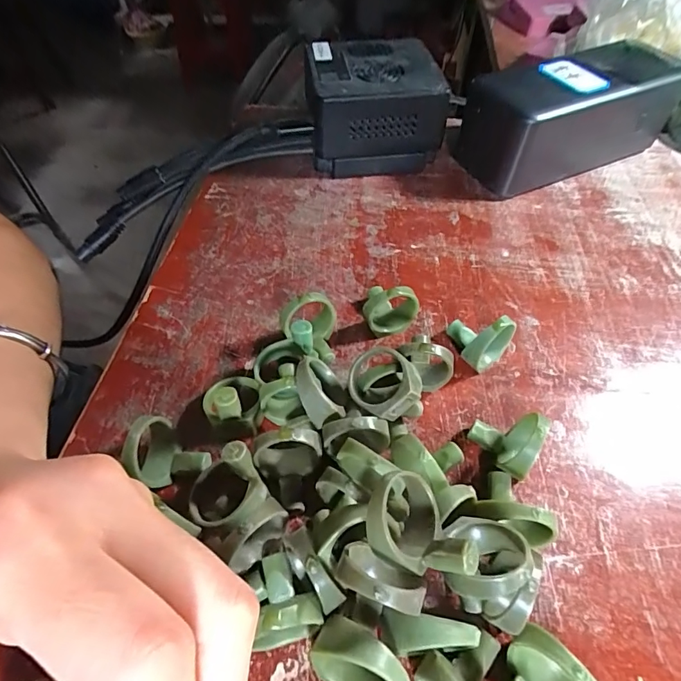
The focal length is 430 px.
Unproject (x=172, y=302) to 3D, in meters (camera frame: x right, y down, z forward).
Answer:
(-0.082, -0.018, 0.208)

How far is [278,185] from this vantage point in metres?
0.264

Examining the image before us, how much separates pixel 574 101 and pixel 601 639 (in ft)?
0.791

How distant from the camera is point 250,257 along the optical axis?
0.226 meters

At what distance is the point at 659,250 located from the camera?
0.230 metres

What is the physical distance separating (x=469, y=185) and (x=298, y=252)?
12.1 cm

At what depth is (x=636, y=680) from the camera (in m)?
0.124

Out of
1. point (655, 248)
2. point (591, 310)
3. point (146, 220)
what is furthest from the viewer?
point (146, 220)

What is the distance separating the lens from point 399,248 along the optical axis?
23.2cm

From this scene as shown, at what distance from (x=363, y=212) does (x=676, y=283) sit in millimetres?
166

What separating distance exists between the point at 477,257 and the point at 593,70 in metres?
0.131

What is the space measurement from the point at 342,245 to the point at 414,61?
119 mm

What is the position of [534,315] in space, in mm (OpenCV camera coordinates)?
(94, -12, 205)

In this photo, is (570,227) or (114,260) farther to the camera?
(114,260)

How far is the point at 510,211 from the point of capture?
25.0 centimetres

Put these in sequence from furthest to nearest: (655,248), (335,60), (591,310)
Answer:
(335,60), (655,248), (591,310)

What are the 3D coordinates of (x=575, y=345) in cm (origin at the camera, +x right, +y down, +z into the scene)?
(10.7, 0.2, 19.5)

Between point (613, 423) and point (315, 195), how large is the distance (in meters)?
0.195

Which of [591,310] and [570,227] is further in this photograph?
[570,227]

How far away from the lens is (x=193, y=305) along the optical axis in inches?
8.14

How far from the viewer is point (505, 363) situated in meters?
0.188

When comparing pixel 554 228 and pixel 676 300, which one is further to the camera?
pixel 554 228

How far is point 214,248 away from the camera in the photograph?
0.756 feet
